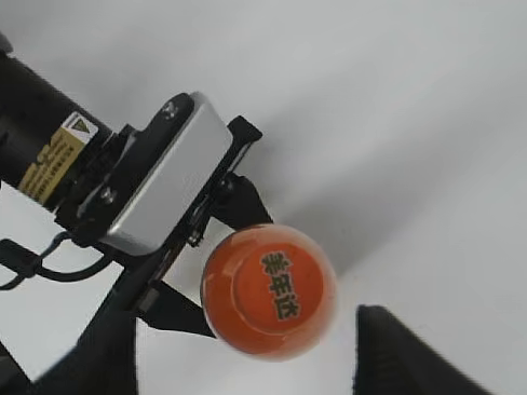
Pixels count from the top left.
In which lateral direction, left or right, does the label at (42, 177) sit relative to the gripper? Left.
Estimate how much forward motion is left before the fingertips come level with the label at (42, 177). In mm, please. 160 millimeters.
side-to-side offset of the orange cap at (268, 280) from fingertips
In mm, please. Right 8 millimeters.
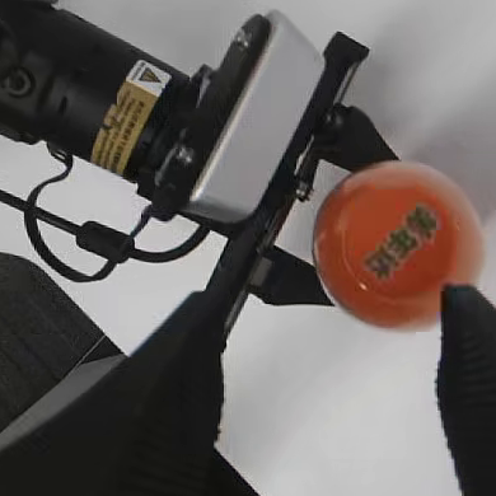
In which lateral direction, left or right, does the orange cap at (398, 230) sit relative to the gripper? Right.
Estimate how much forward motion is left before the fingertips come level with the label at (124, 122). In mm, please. 156 millimeters.
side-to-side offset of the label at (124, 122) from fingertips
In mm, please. Left 84 millimeters.
